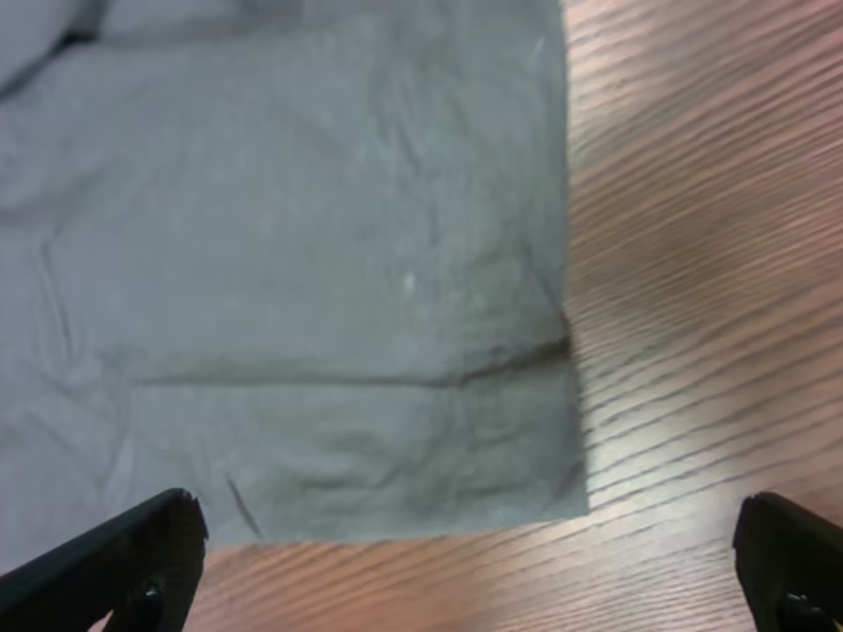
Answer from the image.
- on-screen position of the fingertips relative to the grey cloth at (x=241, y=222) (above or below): Below.
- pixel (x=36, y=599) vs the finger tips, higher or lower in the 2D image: Lower.
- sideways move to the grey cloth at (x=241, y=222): 10.7cm left.
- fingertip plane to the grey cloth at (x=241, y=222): 18.4cm.
